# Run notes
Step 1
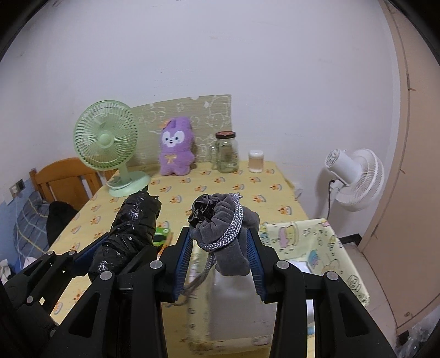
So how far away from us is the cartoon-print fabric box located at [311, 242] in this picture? 235 mm
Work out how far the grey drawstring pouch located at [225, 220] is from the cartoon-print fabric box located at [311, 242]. 207 mm
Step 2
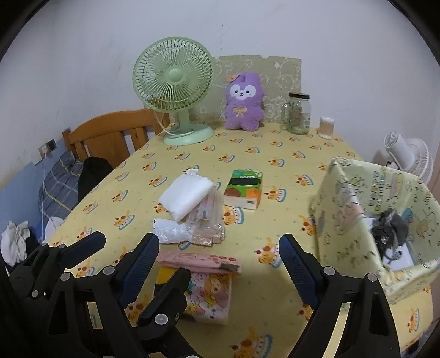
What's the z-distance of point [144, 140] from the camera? 757 mm
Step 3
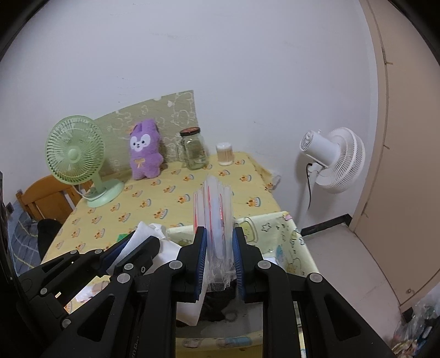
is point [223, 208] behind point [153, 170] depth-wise no
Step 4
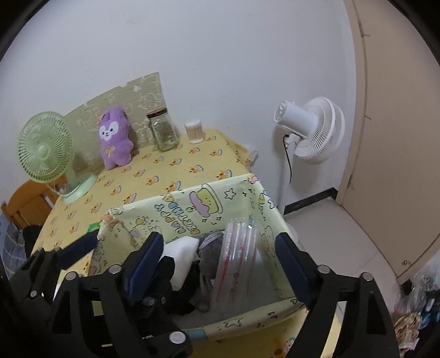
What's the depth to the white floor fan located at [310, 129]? 539 mm
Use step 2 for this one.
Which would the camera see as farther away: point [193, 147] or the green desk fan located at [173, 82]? point [193, 147]
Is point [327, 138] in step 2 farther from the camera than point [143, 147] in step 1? no
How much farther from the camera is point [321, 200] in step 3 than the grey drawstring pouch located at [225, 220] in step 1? 835 mm
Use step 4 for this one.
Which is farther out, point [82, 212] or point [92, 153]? point [92, 153]
